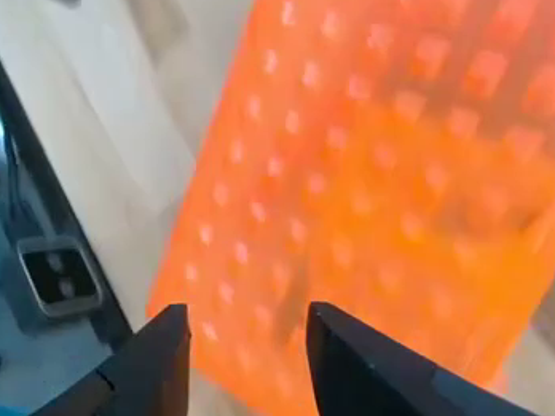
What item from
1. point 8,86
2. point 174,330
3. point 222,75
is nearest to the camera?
point 174,330

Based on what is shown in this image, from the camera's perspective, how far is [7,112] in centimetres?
35.3

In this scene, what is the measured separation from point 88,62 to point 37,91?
5.1 centimetres

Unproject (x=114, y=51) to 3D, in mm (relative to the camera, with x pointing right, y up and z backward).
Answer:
(-99, 95, -308)

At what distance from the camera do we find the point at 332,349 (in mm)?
89

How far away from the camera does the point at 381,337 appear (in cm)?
8.9

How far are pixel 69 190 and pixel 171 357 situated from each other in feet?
0.910

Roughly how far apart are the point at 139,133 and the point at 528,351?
8.73 inches

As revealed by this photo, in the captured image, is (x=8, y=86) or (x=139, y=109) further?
(x=8, y=86)

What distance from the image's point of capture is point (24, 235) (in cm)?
28.8

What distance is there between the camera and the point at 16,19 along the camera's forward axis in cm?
35.1

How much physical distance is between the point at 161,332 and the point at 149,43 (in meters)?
0.246

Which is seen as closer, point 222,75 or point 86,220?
point 222,75

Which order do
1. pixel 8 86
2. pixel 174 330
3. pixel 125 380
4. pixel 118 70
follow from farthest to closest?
pixel 8 86, pixel 118 70, pixel 174 330, pixel 125 380

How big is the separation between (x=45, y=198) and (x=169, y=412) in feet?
0.972

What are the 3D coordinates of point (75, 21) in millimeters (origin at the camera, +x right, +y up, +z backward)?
(-130, 120, -323)

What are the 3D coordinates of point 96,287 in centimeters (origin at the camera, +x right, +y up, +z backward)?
(-10.8, -4.7, -29.5)

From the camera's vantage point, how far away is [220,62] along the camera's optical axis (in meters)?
0.275

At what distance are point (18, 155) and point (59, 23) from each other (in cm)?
9.4

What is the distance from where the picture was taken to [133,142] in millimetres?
301

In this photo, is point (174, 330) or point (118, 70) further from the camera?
point (118, 70)

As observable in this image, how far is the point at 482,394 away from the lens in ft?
0.226

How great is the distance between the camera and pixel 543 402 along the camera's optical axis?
0.694 feet
